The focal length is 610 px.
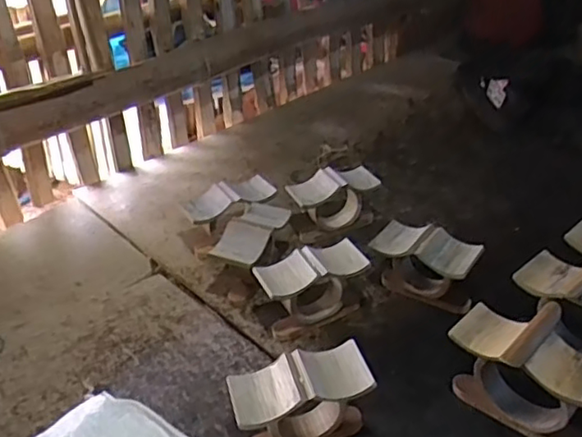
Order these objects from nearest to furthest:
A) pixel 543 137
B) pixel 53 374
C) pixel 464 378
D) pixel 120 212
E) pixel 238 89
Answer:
pixel 464 378, pixel 53 374, pixel 120 212, pixel 543 137, pixel 238 89

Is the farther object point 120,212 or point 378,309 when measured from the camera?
point 120,212

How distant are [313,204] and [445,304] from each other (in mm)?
193

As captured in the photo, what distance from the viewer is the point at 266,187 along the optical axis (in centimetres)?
77.1

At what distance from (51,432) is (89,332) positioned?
0.539 ft

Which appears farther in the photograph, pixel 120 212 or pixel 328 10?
pixel 328 10

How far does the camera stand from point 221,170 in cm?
95.2

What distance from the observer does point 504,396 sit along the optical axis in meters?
0.519

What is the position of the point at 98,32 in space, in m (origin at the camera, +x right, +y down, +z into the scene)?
(-0.266, -0.258, 0.855)

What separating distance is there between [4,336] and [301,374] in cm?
37.7

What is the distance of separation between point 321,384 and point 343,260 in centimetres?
17.9

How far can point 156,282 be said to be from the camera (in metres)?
0.731

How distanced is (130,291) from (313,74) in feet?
2.122

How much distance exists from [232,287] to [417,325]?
0.703ft

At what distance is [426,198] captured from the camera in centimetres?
85.1

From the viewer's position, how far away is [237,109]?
108.9 centimetres

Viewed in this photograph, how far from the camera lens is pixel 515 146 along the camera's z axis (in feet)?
3.186

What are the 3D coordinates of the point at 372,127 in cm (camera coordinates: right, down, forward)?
(14.3, -15.9, 106.0)

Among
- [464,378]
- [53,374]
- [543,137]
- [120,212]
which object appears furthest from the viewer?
[543,137]

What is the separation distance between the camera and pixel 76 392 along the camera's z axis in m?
0.596

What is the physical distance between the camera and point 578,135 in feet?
3.168

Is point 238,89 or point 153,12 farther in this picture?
point 238,89

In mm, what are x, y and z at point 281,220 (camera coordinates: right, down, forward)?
(-11, 2, 713)
